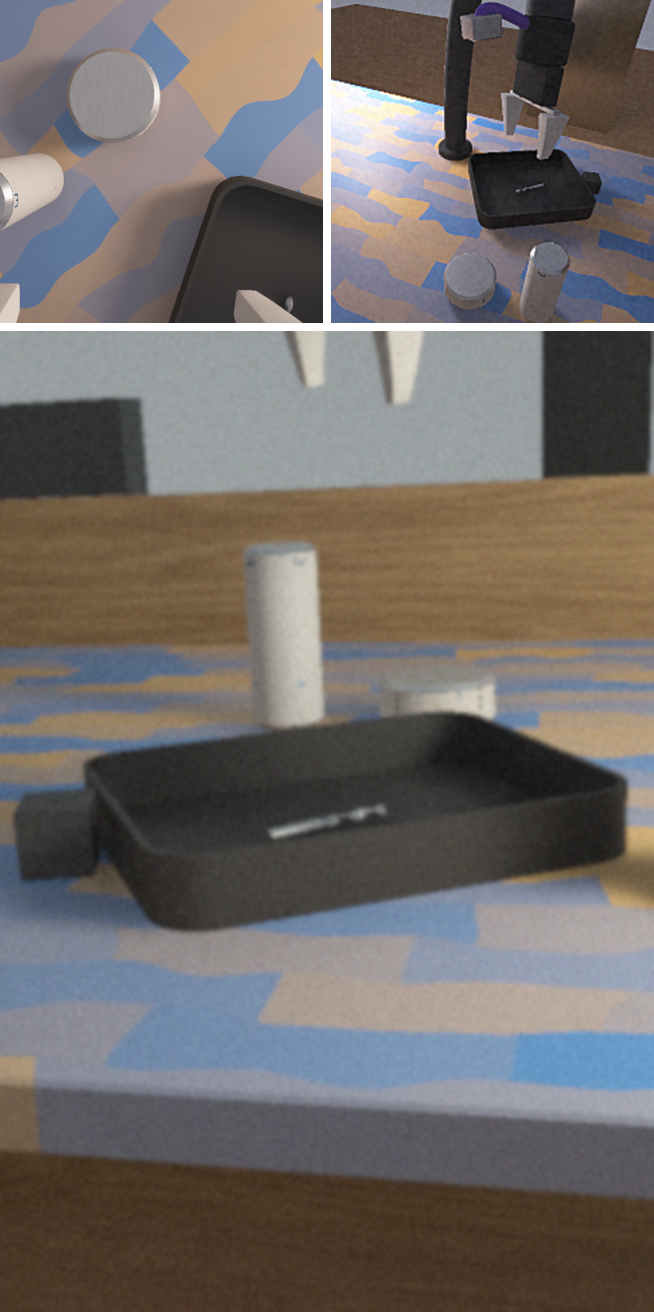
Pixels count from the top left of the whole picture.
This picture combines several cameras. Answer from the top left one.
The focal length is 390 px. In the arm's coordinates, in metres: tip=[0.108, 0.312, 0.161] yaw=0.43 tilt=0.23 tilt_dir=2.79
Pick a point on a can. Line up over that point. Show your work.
Can: pixel (0, 192)
Where the gripper would land: (155, 198)
Gap right in the image ≈ -0.100 m
Gap up in the image ≈ 0.022 m
Image right, in the arm's axes = (cos(yaw), sin(yaw)) = (cos(0.43), sin(0.43)) = (0.909, 0.417)
Image up, in the arm's axes = (-sin(yaw), cos(yaw)) = (-0.417, 0.909)
Move = gap right · image right + gap up · image up = -0.100 · (0.909, 0.417) + 0.022 · (-0.417, 0.909) = (-0.100, -0.022) m
Goal = tip + move = (0.108, 0.312) + (-0.100, -0.022) = (0.008, 0.290) m
Length of the move = √((-0.100)² + (-0.022)²) = 0.102 m
Lined up before the move (within 0.02 m)? 0.102 ≥ 0.02, so no
